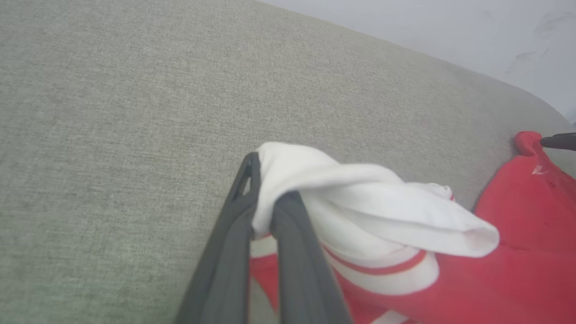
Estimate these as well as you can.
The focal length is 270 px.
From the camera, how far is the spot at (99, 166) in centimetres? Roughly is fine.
about 14 centimetres
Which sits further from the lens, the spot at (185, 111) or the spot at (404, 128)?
the spot at (404, 128)
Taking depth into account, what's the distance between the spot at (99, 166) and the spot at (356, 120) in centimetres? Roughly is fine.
about 19 centimetres
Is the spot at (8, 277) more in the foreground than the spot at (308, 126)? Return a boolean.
true
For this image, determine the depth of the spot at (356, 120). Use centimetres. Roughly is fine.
about 24 centimetres
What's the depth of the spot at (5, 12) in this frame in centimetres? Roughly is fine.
about 18 centimetres
